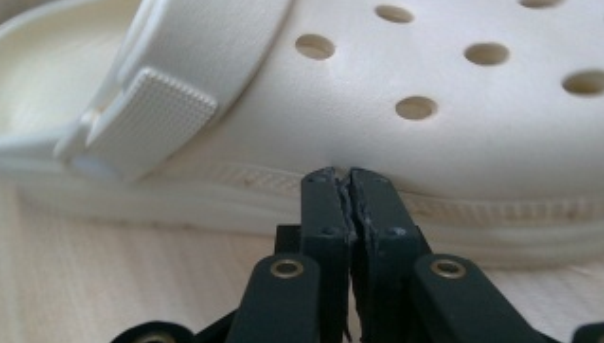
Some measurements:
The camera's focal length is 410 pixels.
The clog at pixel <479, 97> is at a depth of 9.9 cm.
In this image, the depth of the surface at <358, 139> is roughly 10.6 cm.
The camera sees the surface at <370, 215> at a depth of 8.4 cm.
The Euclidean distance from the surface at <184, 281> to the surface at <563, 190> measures 13.0 cm.
